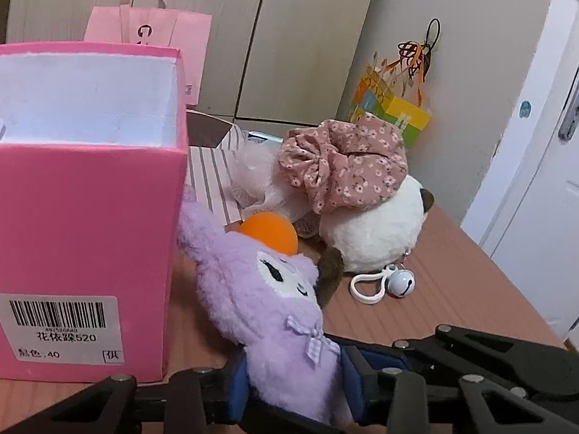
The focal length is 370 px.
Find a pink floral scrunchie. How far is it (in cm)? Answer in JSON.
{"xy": [346, 163], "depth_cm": 23.9}
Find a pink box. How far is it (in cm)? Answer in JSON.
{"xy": [39, 163], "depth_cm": 7.9}
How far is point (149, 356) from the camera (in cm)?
14.1
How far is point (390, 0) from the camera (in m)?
0.92
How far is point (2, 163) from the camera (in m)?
0.07
